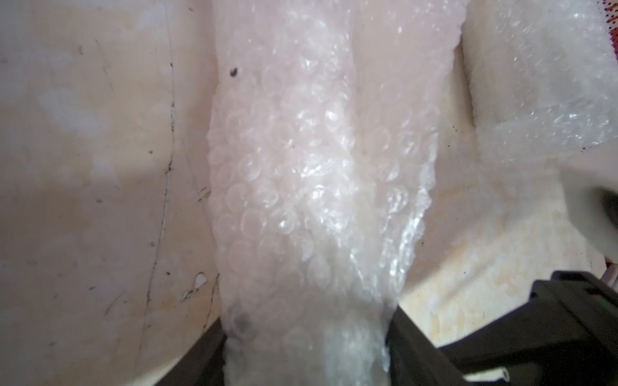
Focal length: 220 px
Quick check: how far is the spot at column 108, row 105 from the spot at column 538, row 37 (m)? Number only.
0.302
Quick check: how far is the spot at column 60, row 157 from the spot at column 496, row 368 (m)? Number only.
0.210
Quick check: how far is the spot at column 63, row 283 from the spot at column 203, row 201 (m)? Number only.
0.062
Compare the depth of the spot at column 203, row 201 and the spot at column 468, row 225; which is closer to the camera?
spot at column 203, row 201
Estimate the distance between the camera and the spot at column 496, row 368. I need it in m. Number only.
0.096
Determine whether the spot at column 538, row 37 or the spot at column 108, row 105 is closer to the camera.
spot at column 108, row 105
